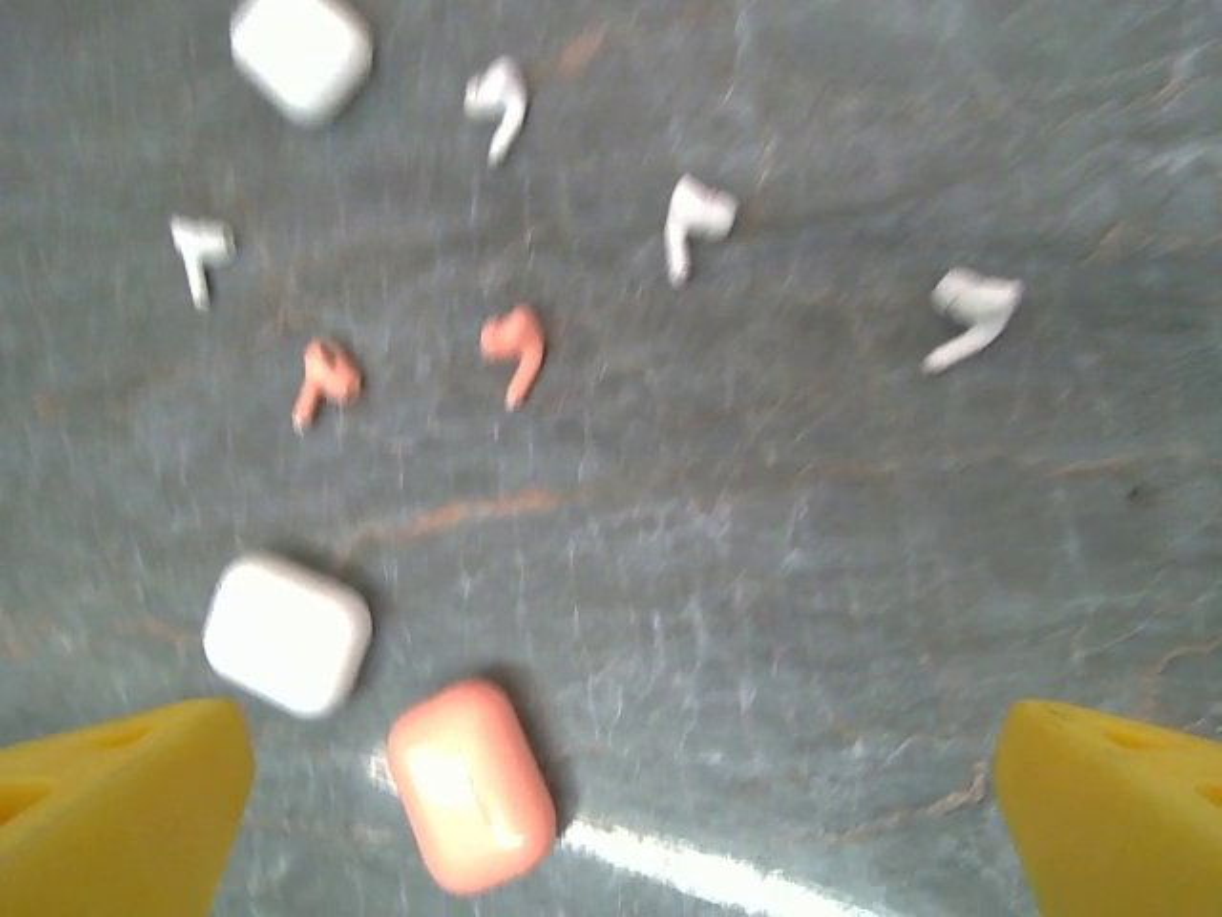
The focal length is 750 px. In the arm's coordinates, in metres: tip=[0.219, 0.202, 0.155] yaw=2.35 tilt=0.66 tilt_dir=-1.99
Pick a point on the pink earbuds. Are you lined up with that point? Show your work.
Pink earbuds: at (510, 348)
Spot straight below the gripper: (748, 632)
Error right in the image ≈ -0.077 m
Error up in the image ≈ 0.094 m
Image right, in the arm's axes = (cos(yaw), sin(yaw)) = (cos(2.35), sin(2.35)) = (-0.703, 0.711)
Image up, in the arm's axes = (-sin(yaw), cos(yaw)) = (-0.711, -0.703)
Move = error right * image right + error up * image up = -0.077 * (-0.703, 0.711) + 0.094 * (-0.711, -0.703) = (-0.013, -0.121) m
Target = tip + move = (0.219, 0.202) + (-0.013, -0.121) = (0.206, 0.081) m
Length of the move = sqrt((-0.013)^2 + (-0.121)^2) = 0.122 m
Lined up (within 0.02 m)? 0.122 >= 0.02, so no
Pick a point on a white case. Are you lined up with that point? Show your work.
White case: at (285, 633)
Spot straight below the gripper: (748, 632)
Error right in the image ≈ -0.153 m
Error up in the image ≈ -0.002 m
Image right, in the arm's axes = (cos(yaw), sin(yaw)) = (cos(2.35), sin(2.35)) = (-0.703, 0.711)
Image up, in the arm's axes = (-sin(yaw), cos(yaw)) = (-0.711, -0.703)
Move = error right * image right + error up * image up = -0.153 * (-0.703, 0.711) + (-0.002) * (-0.711, -0.703) = (0.109, -0.107) m
Target = tip + move = (0.219, 0.202) + (0.109, -0.107) = (0.328, 0.095) m
Length of the move = sqrt(0.109^2 + (-0.107)^2) = 0.153 m
Lined up (within 0.02 m)? 0.153 >= 0.02, so no
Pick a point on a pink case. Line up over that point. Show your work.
Pink case: at (472, 786)
Spot straight below the gripper: (748, 632)
Error right in the image ≈ -0.082 m
Error up in the image ≈ -0.046 m
Image right, in the arm's axes = (cos(yaw), sin(yaw)) = (cos(2.35), sin(2.35)) = (-0.703, 0.711)
Image up, in the arm's axes = (-sin(yaw), cos(yaw)) = (-0.711, -0.703)
Move = error right * image right + error up * image up = -0.082 * (-0.703, 0.711) + (-0.046) * (-0.711, -0.703) = (0.090, -0.026) m
Target = tip + move = (0.219, 0.202) + (0.090, -0.026) = (0.309, 0.176) m
Length of the move = sqrt(0.090^2 + (-0.026)^2) = 0.094 m
Lined up before the move (within 0.02 m)? 0.094 >= 0.02, so no
